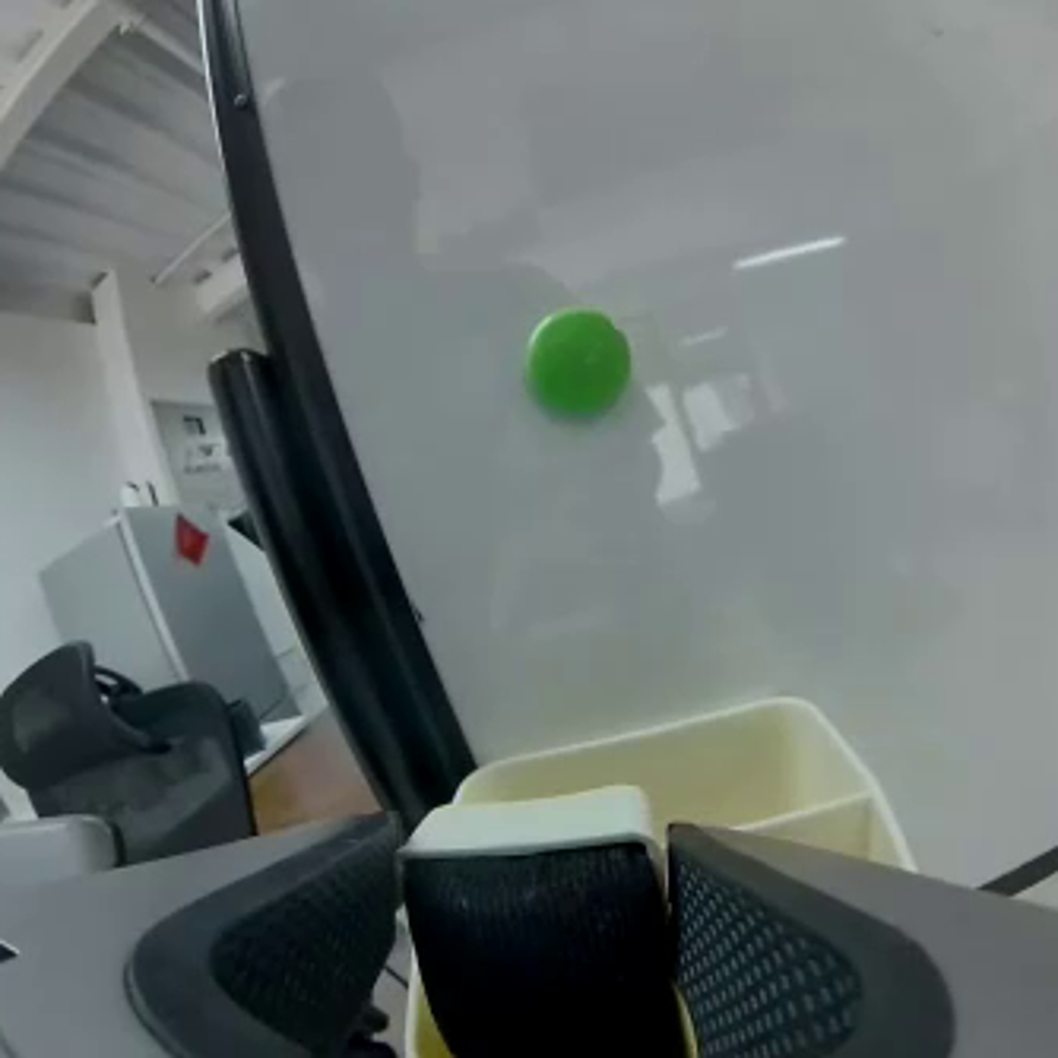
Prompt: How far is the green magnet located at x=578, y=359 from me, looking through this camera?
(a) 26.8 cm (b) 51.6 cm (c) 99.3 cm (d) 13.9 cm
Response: d

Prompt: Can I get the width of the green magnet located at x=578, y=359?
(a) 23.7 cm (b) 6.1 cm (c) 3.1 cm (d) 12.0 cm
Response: c

